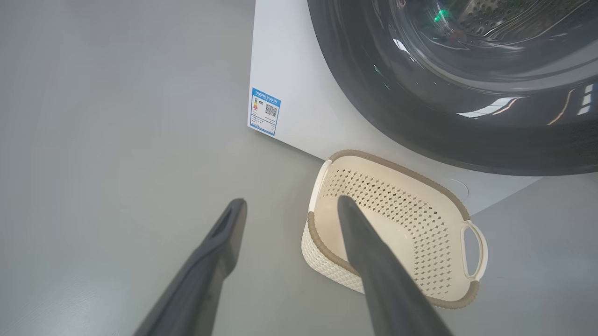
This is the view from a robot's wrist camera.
Hey, could you tell me where the blue label sits relative to the gripper camera? Give me x, y, z in cm, with the axes defined as x right, y down, z forward. -> (-7.1, -11.0, 48.9)
